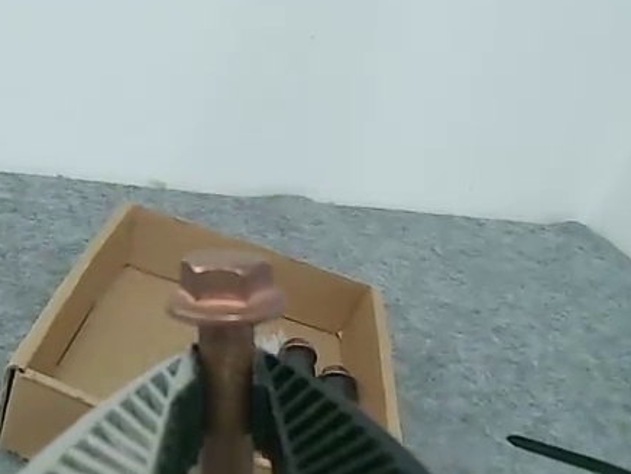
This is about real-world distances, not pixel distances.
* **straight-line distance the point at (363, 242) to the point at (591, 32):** 26.8 cm
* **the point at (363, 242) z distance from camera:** 50.7 cm
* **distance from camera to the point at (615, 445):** 39.5 cm
